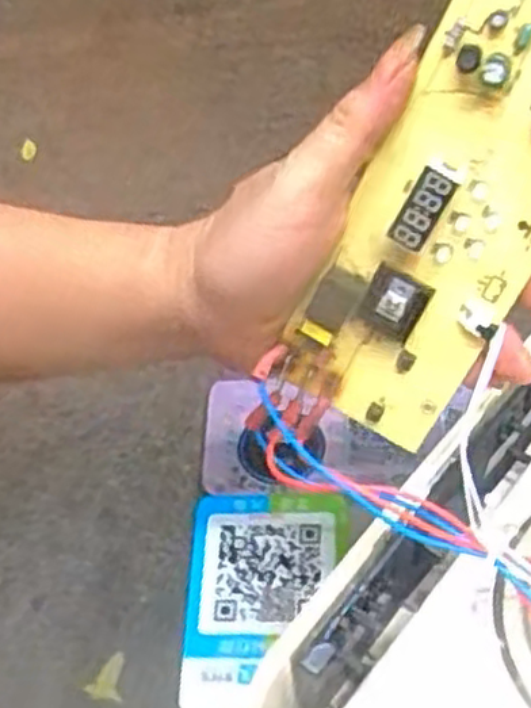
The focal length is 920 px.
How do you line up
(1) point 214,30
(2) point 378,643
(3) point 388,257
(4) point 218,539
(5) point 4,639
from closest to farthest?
(3) point 388,257 → (2) point 378,643 → (4) point 218,539 → (5) point 4,639 → (1) point 214,30

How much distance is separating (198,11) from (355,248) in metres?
2.288

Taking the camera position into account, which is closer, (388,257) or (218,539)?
(388,257)

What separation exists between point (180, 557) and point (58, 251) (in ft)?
4.102

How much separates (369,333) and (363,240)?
0.123ft

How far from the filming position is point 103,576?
157.7 cm

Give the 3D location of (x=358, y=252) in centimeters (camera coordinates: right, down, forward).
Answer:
(3.7, -4.0, 36.2)

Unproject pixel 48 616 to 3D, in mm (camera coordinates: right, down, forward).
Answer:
(-372, 451, 1574)

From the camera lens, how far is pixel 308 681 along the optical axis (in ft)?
1.404

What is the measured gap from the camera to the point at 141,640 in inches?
58.96

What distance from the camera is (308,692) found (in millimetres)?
427

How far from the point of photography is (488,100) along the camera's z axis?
1.078 ft

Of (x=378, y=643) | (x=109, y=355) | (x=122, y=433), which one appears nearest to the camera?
(x=109, y=355)

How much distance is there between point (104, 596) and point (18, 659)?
0.178 metres

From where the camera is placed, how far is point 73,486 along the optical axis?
1738 mm

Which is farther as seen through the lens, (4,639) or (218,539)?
(4,639)

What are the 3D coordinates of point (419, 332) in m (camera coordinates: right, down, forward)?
(0.061, -0.009, 0.362)

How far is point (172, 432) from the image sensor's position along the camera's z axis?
1749mm

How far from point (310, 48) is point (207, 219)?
6.692 ft

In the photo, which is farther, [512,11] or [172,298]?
[172,298]

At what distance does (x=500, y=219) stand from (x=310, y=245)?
2.82 inches

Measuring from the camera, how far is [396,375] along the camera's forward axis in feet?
1.231

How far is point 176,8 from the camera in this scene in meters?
2.496
